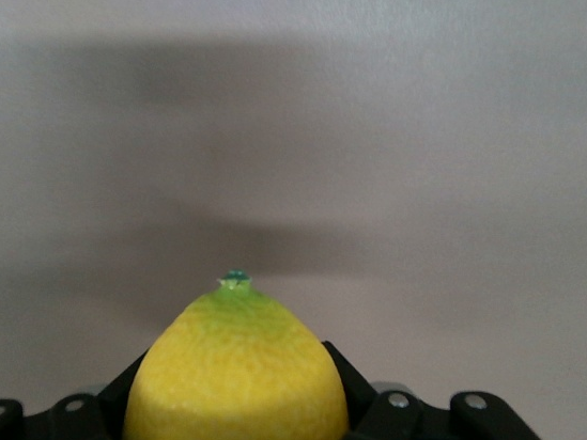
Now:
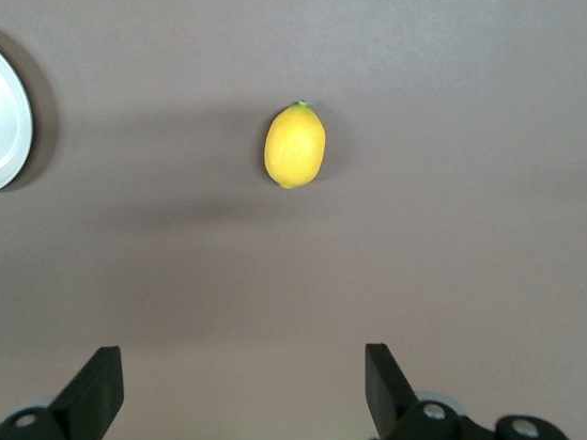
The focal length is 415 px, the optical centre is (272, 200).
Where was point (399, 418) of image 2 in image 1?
on the gripper
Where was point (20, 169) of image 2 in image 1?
out of view
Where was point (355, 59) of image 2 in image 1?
[395, 141]
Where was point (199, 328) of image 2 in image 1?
out of view
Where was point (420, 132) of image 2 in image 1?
[501, 288]
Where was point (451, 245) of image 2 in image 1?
out of view
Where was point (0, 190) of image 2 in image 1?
out of view
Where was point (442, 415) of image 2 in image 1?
on the gripper
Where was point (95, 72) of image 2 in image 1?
out of view
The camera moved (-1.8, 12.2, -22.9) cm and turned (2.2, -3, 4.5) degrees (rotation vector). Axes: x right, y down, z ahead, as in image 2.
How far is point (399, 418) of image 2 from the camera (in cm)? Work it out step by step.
Match in image 1: it moves with the camera, so can't triangulate
Estimated depth ≈ 11.1 cm
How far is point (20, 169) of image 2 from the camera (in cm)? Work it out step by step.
Match in image 1: out of view, so can't triangulate
Estimated depth ≈ 47.7 cm
